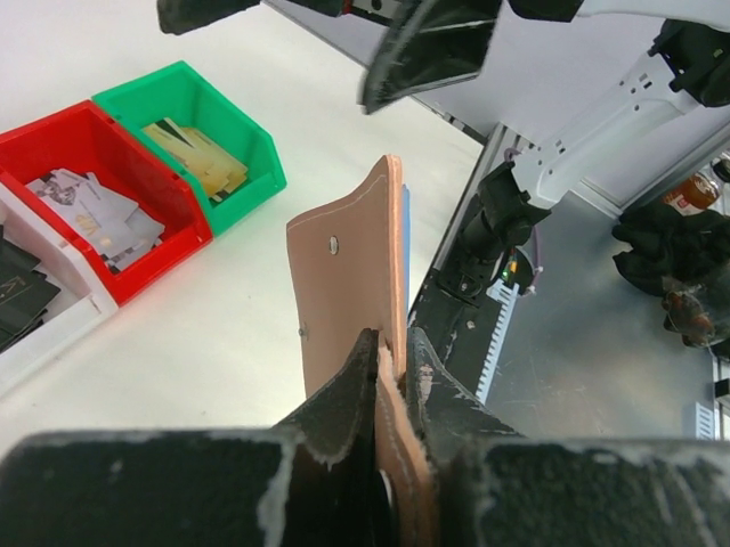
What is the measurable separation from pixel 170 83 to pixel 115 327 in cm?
28.5

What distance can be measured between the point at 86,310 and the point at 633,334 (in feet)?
2.417

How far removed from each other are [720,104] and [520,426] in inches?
16.14

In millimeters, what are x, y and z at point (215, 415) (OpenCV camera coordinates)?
(-144, 137, 487)

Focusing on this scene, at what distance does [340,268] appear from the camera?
17.1cm

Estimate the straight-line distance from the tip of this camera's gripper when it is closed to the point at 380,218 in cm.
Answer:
3.6

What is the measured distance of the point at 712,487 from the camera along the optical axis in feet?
0.098

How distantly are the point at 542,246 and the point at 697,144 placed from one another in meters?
0.309

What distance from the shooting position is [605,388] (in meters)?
0.674

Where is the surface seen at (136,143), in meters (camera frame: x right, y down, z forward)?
(-0.230, -0.132, 0.513)

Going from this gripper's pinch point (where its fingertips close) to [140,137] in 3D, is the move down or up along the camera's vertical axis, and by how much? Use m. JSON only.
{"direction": "up", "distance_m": 0.158}

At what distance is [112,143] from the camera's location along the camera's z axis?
20.81 inches

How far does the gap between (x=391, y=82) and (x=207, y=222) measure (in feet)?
1.308

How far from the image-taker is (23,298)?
1.513 feet

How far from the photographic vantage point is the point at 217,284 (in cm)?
55.4

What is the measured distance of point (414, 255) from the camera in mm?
672

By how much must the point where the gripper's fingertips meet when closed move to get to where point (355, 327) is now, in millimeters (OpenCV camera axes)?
(-12, -1, 12)

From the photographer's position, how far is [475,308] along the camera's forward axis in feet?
2.167

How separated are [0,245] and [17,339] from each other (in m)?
0.094

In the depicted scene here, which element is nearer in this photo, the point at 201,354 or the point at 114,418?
the point at 114,418

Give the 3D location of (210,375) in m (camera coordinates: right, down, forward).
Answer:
(-0.153, 0.102, 0.504)

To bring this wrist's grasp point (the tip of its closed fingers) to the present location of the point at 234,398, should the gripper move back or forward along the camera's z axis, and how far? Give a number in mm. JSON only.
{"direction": "forward", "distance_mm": 351}

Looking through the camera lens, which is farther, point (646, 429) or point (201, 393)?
point (646, 429)

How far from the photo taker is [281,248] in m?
0.603

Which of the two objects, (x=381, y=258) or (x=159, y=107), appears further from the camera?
(x=159, y=107)

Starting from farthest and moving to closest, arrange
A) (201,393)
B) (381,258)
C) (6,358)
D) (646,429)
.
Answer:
(646,429) → (201,393) → (6,358) → (381,258)

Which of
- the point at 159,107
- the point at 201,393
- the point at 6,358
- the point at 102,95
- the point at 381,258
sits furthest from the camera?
the point at 159,107
